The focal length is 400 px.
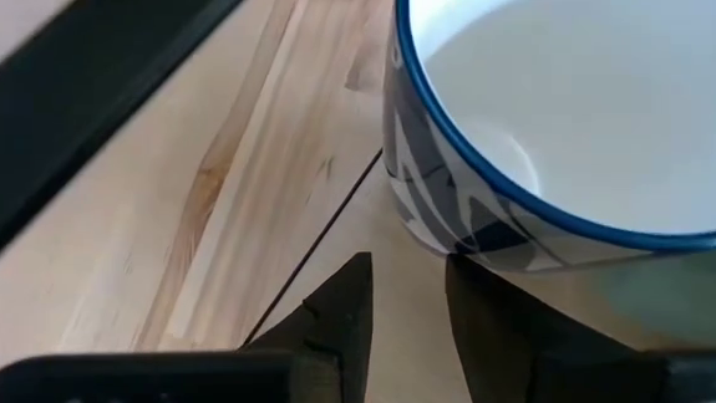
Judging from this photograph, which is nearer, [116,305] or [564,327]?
[564,327]

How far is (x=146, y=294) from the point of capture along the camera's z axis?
0.202 metres

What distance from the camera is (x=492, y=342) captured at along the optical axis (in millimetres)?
77

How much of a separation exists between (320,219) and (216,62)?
11.1 cm

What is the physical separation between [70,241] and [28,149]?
5.7 cm

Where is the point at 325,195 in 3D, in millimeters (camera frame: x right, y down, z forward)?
(-17, -3, 216)

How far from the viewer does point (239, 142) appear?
223 millimetres

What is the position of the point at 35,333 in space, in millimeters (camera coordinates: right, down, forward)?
(-151, 62, 196)

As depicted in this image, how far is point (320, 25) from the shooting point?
24.4cm

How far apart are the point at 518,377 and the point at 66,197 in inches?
9.13

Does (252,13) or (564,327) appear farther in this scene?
(252,13)

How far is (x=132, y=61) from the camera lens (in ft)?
0.771

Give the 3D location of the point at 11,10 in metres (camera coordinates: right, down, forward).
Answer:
(-0.199, -0.110, 0.242)

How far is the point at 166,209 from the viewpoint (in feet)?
0.698

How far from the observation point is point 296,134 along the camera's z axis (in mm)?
225

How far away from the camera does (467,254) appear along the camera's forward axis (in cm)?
9.5

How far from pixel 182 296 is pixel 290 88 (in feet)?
0.408

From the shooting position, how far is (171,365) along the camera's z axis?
36mm

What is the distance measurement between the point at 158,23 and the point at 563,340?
0.267 meters

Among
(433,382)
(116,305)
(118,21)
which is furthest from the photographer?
(118,21)

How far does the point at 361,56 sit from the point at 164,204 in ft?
0.447

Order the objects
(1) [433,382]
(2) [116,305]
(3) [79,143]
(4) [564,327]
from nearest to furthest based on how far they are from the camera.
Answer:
(4) [564,327] < (1) [433,382] < (2) [116,305] < (3) [79,143]

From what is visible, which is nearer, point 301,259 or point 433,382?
point 433,382
